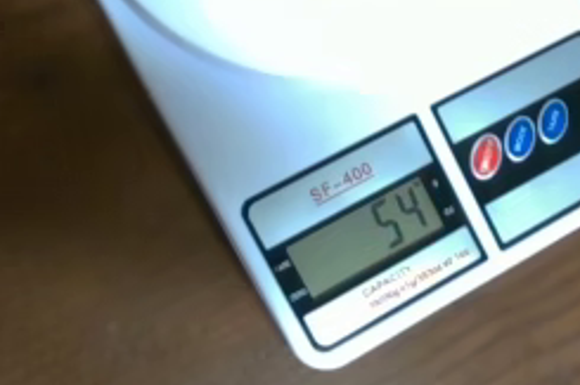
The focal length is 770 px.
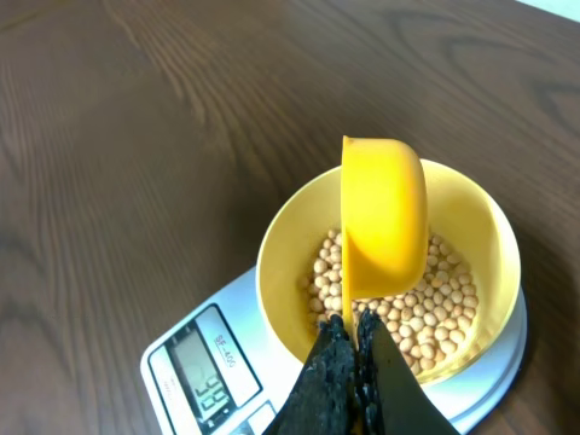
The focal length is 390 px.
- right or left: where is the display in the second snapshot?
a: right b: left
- b: left
